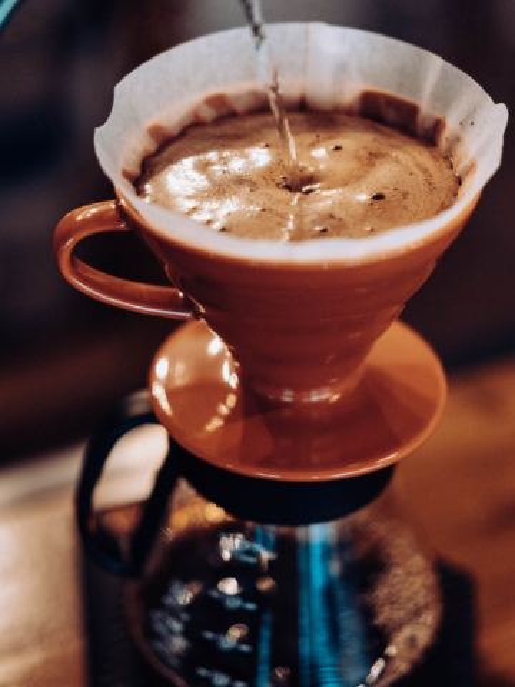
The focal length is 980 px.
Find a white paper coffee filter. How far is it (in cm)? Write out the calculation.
Location: (315, 83)
Edges: (97, 129), (507, 115)
Apparent size = √((507 − 97)² + (129 − 115)²) = 410 px
Real size ≈ 12.0 cm
Depth = focal length × real size ÷ apparent size = 980 × 12.0 ÷ 410 = 28.7 cm
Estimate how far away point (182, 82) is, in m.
0.289
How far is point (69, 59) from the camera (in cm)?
39.8
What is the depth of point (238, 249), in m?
0.231
